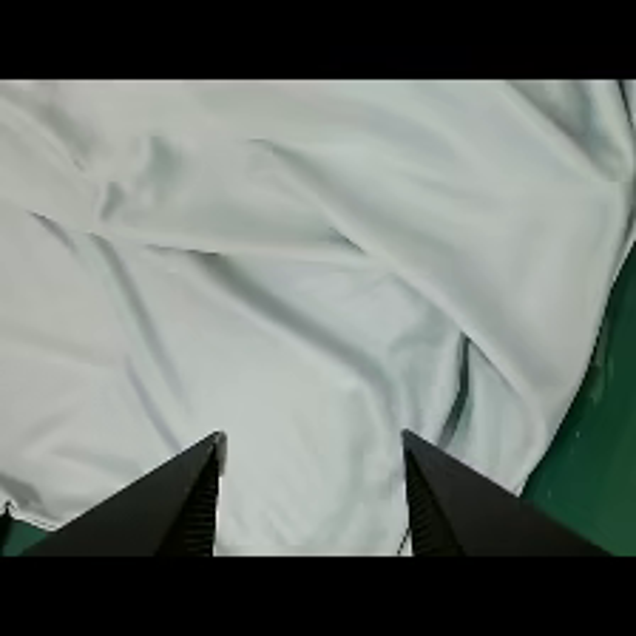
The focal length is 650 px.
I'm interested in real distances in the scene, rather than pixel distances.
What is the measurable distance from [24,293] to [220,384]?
5.12 inches

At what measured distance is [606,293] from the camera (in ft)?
0.928

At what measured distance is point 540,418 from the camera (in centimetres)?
30.1

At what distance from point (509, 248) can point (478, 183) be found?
1.28 inches

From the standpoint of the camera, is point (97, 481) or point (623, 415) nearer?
point (623, 415)

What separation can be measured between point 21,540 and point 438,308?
0.329 m

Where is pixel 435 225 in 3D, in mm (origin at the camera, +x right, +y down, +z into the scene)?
(74, -59, 301)

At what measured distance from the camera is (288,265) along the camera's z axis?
0.328 metres

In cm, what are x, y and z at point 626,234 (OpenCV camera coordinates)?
(14.8, -5.0, 27.6)

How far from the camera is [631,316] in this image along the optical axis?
28.2 centimetres

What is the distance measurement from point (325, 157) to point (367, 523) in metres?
0.189

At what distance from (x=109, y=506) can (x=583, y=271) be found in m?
0.241

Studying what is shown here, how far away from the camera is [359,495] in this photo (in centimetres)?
34.3

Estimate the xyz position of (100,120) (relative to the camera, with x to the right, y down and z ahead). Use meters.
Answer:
(-0.091, -0.121, 0.338)

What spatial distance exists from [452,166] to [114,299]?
0.190 meters

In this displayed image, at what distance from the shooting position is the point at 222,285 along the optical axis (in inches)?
13.46

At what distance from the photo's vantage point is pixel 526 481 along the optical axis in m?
0.314

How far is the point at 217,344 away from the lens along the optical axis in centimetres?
35.1

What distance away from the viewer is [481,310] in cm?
30.2
